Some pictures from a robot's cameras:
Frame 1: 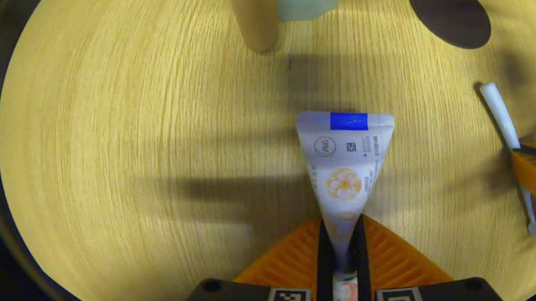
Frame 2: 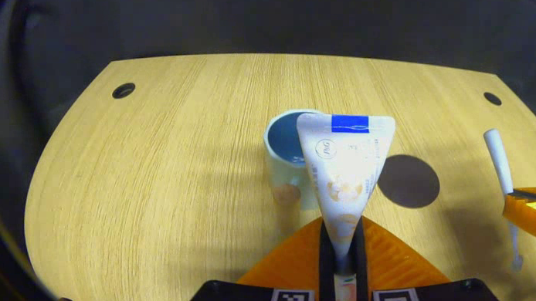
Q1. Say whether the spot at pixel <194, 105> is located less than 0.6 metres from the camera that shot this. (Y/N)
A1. Y

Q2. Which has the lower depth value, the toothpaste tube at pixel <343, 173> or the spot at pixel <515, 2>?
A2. toothpaste tube at pixel <343, 173>

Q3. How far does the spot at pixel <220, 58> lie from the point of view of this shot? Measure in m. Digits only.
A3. 0.560

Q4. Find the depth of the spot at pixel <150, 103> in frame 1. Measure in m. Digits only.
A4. 0.171

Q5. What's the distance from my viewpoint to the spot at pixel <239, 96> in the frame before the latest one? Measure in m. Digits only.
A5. 0.163

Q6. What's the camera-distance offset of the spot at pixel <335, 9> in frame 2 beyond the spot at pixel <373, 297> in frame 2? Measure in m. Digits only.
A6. 0.344

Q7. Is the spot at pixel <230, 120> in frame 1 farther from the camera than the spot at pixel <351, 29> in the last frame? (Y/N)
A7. N

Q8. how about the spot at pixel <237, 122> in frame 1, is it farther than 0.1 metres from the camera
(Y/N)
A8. Y

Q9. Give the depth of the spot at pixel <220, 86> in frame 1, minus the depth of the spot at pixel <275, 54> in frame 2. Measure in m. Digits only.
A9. -0.396

